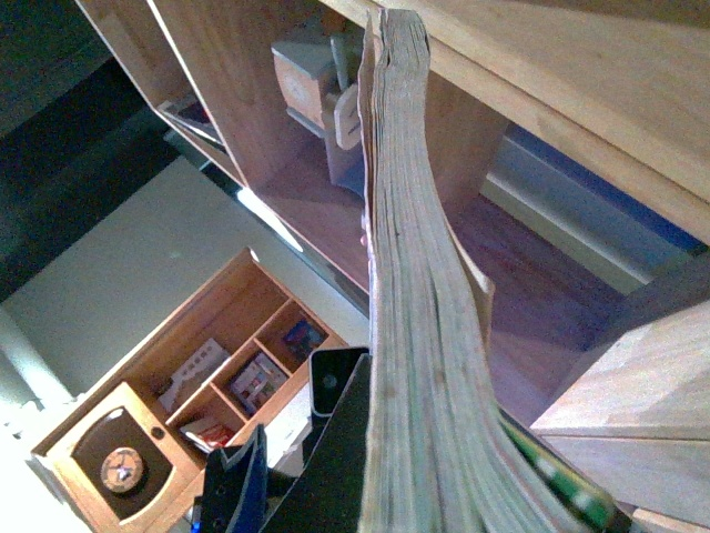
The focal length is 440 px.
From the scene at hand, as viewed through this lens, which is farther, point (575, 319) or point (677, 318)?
point (575, 319)

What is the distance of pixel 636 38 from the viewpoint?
22.0 centimetres

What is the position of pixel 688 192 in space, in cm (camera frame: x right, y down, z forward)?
(15.0, -3.6, 19.7)

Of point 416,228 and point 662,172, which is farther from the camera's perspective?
point 662,172

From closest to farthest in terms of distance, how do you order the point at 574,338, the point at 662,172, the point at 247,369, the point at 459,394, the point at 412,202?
the point at 459,394 < the point at 412,202 < the point at 662,172 < the point at 574,338 < the point at 247,369

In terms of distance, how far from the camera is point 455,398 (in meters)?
0.06

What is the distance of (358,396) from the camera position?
82 millimetres

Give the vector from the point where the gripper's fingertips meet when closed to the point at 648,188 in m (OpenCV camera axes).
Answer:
(0.131, -0.062, 0.107)

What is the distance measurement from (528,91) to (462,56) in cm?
4.3

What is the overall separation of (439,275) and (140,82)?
1044mm

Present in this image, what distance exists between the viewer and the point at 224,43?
611 mm

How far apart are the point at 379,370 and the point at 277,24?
0.71 m

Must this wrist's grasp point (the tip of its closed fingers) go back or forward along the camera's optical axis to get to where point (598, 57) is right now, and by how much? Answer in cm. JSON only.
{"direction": "forward", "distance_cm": 11.6}

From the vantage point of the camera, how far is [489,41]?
0.736ft

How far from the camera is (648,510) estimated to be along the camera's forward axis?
498 mm

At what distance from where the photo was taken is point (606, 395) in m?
0.50

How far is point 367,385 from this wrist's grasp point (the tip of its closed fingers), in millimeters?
16

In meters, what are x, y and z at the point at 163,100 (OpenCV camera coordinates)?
(-0.428, -0.383, 0.981)

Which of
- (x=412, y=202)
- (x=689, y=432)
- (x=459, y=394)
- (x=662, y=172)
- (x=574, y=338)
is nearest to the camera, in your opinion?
(x=459, y=394)

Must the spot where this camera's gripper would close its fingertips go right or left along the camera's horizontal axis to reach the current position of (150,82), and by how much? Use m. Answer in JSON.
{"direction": "left", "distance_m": 0.444}

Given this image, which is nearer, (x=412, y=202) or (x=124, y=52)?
(x=412, y=202)

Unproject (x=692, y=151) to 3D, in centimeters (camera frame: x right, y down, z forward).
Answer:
(15.1, -5.4, 19.6)

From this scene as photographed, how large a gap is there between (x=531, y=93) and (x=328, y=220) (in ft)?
2.11

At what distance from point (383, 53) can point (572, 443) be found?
1.833ft

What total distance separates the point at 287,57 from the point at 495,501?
0.53 meters

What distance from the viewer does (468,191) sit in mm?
765

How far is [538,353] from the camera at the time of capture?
728 mm
